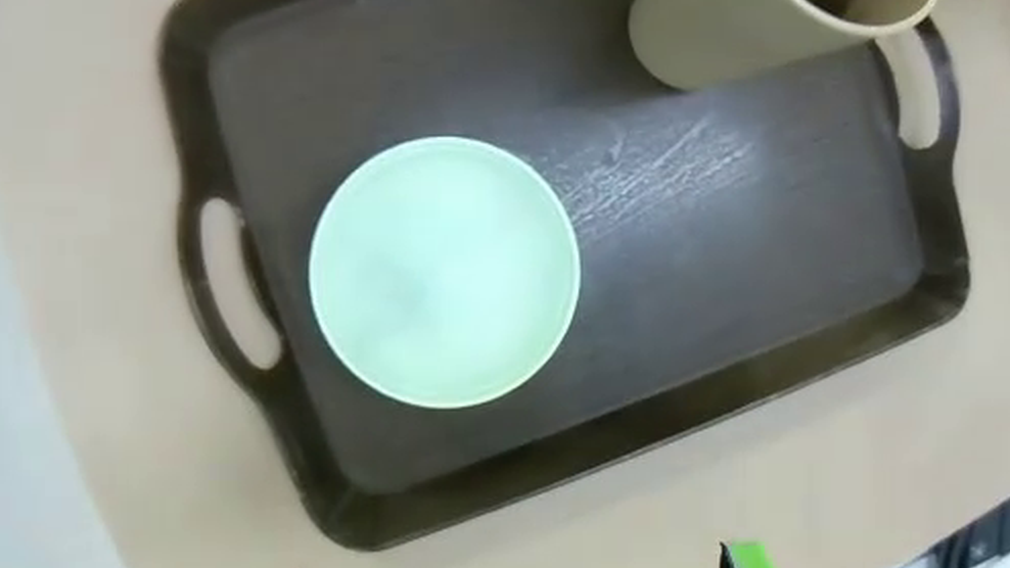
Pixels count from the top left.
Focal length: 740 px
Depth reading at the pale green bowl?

35.6 cm.

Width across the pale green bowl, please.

11.5 cm.

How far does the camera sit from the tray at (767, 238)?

39.6 cm.

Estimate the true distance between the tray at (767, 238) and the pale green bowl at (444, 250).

17.3 cm.

